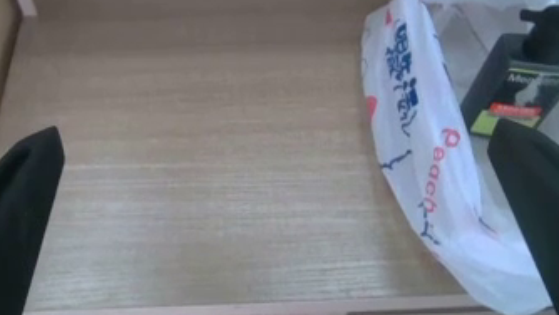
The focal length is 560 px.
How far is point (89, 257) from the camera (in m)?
0.446
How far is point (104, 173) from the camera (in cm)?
49.0
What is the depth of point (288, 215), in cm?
47.0
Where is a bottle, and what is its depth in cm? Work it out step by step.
Location: (529, 71)
Edges: (493, 47), (558, 100)
Apparent size = sqrt((558 - 493)^2 + (100 - 47)^2) = 84 px
Real size ≈ 7.2 cm
Depth = focal length * real size / apparent size = 560 * 7.2 / 84 = 48.0 cm
